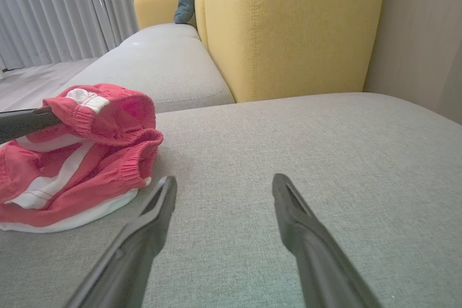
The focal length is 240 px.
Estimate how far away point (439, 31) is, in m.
0.407
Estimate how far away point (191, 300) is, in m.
0.157
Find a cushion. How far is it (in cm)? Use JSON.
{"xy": [413, 188], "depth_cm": 21.9}
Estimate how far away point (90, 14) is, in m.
3.127
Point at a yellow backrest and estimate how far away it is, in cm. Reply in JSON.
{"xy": [288, 21], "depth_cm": 48.3}
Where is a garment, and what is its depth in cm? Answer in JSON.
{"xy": [66, 173], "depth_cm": 21.3}
